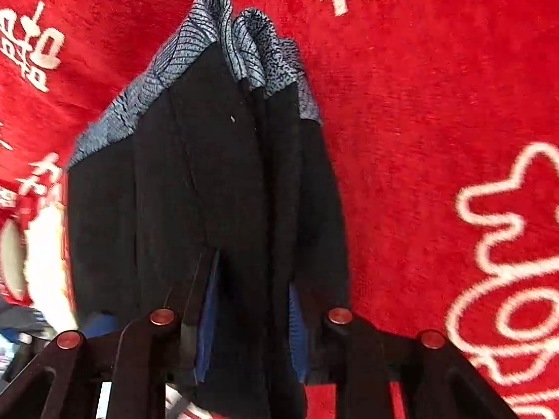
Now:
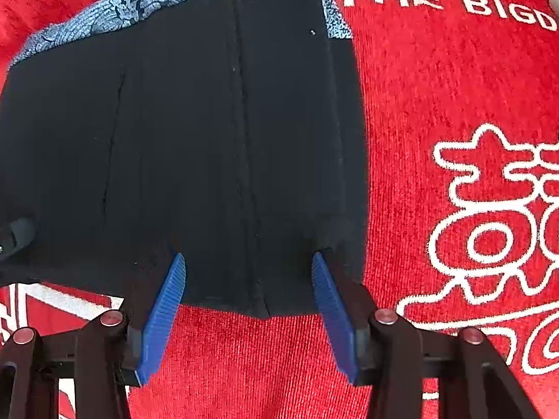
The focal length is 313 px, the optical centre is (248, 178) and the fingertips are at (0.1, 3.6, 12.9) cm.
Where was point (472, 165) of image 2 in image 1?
[511, 214]
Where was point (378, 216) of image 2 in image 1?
[390, 291]
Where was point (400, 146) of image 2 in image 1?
[414, 202]
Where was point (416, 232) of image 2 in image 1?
[434, 308]
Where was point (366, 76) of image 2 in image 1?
[368, 113]
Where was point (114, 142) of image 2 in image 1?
[137, 239]
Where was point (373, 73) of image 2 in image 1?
[377, 106]
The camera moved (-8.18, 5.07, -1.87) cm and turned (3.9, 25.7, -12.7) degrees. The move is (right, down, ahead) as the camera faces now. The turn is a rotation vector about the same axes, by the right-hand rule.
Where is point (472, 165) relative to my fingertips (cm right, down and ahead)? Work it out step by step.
Same point in image 1: (511, 214)
Lens distortion: large, but it has little effect on this depth
Corrected for the turn = (511, 214) rotated by (-3.9, -25.7, 12.7) degrees = (318, 259)
Parallax in x = 318 - 472 = -154 px
Pixels from centre = 318 - 248 = 70 px
Depth = (focal length * move right - pixels from centre * move ahead) / parallax = (313 * (-8.18) - 70 * (-1.87)) / (-154) = (-2560.34 - (-130.9)) / (-154) = -2429.44 / (-154) = 15.8 cm
Right of the camera ~ 14.0 cm
Down from the camera ~ -0.8 cm
Offset = (right, down, depth) - fingertips = (14.0, -0.8, 15.8) - (0.1, 3.6, 12.9) = (13.9, -4.4, 2.9) cm
Between the fingers? no
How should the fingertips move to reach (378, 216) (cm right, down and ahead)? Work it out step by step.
Same point in image 1: (390, 291)
Lens distortion: large, but it has little effect on this depth
Corrected for the turn = (390, 291) rotated by (-3.9, -25.7, 12.7) degrees = (215, 318)
Parallax in x = 215 - 378 = -163 px
Pixels from centre = 215 - 248 = -33 px
Depth = (focal length * move right - pixels from centre * move ahead) / parallax = (313 * (-8.18) - (-33) * (-1.87)) / (-163) = (-2560.34 - 61.71) / (-163) = -2622.05 / (-163) = 16.1 cm
Right of the camera ~ 7.2 cm
Down from the camera ~ 2.1 cm
Offset = (right, down, depth) - fingertips = (7.2, 2.1, 16.1) - (0.1, 3.6, 12.9) = (7.1, -1.5, 3.2) cm
Between the fingers? no
